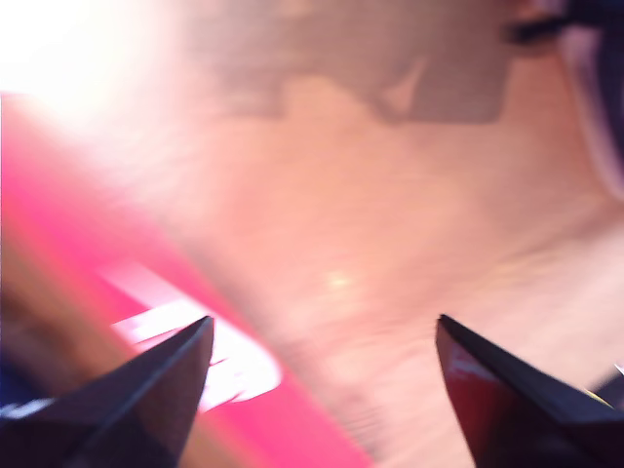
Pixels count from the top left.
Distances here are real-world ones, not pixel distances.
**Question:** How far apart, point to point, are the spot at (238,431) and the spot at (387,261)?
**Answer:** 6.1 inches.

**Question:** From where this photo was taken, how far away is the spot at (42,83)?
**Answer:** 10.4 inches.

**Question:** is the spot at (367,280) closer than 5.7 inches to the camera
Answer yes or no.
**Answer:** No.

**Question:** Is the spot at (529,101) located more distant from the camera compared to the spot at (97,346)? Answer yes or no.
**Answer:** No.

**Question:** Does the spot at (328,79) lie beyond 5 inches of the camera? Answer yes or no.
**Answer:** Yes.

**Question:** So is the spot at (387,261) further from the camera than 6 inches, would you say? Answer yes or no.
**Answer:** Yes.

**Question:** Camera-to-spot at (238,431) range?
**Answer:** 11.9 inches.

